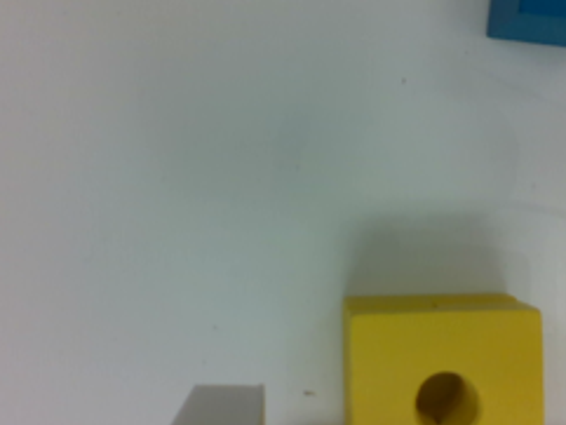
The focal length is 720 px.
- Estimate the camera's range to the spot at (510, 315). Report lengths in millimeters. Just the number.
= 186
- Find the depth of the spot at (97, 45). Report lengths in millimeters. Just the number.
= 216
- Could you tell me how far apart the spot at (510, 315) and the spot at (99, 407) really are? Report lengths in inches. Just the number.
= 4.8
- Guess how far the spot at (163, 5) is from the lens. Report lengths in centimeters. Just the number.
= 21.5
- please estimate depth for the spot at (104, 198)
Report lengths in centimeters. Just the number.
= 21.7
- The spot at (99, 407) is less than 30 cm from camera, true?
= Yep
